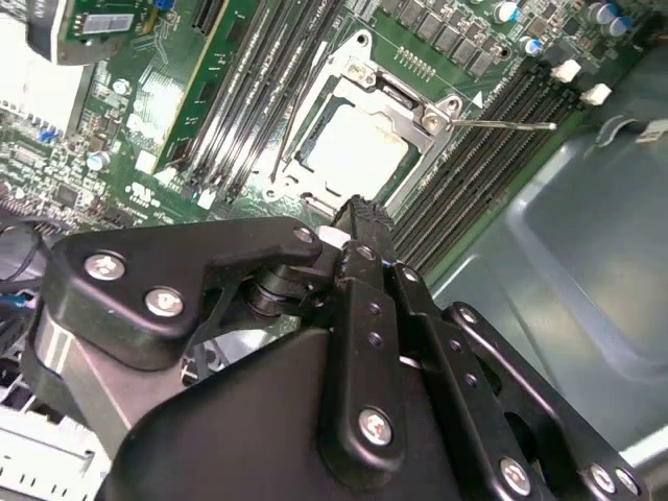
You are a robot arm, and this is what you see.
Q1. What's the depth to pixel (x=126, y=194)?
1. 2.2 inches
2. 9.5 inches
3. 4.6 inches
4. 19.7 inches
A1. 2.

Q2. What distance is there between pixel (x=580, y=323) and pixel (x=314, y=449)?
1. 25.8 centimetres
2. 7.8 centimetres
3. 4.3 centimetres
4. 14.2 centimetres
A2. 4.

